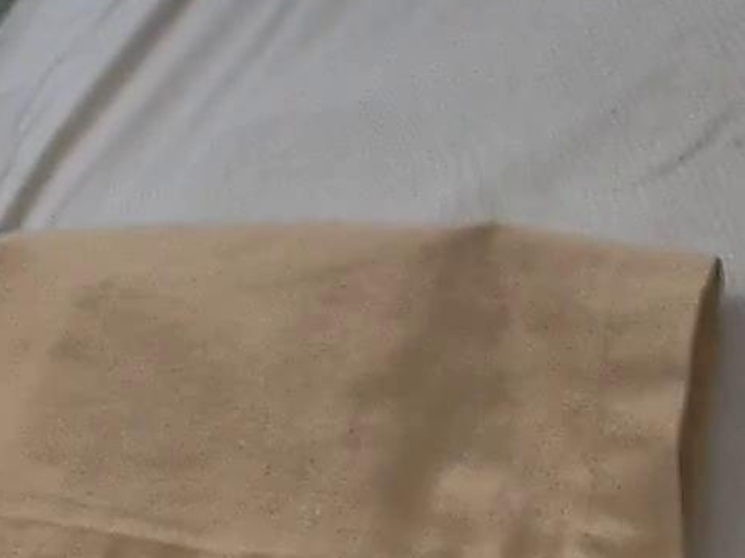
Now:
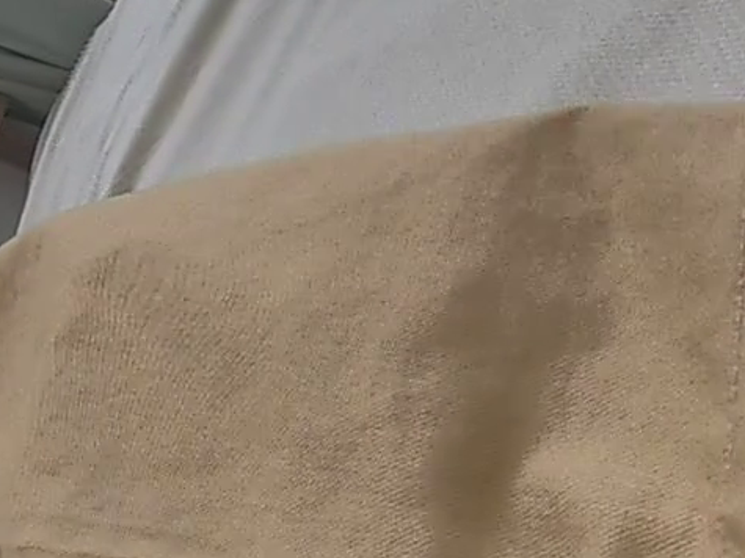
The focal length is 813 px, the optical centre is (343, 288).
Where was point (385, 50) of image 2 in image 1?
[316, 118]
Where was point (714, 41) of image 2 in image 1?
[585, 198]
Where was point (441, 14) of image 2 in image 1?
[371, 102]
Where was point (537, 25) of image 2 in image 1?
[450, 140]
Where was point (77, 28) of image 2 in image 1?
out of view
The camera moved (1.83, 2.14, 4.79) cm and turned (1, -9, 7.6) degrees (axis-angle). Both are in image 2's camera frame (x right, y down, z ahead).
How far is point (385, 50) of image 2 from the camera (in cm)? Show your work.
Match in image 1: (316, 118)
Lens distortion: small
With the camera's turn undone = (316, 118) rotated by (-1, 9, -7.6) degrees = (422, 129)
Disparity in y = 129 - 50 = 79 px
Pixels from centre = 129 - 288 = -159 px
Depth = (focal length * move down - pixels from centre * move ahead) / disparity = (813 * 2.14 - (-159) * 4.79) / 79 = (1739.82 - (-761.61)) / 79 = 2501.43 / 79 = 31.7 cm
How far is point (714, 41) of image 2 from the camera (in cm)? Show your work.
Match in image 1: (585, 198)
Lens distortion: too large to triangulate
Depth by eye ~ 16.6 cm
